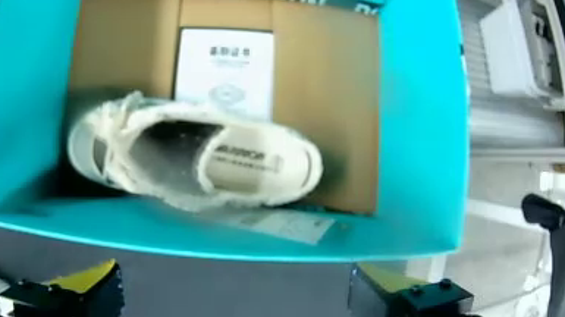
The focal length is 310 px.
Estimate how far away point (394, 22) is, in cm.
30.2
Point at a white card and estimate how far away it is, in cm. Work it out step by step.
Pixel: (225, 69)
Edge pixels: (177, 69), (273, 76)
Size in pixels = √((273 − 177)² + (76 − 69)²) = 96 px
Physical size ≈ 11.1 cm
Depth = focal length × physical size ÷ size in pixels = 310 × 11.1 ÷ 96 = 35.8 cm
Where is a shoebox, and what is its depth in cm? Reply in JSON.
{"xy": [414, 106], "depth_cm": 27.4}
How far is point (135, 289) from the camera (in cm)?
34.8
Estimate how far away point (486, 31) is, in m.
0.524
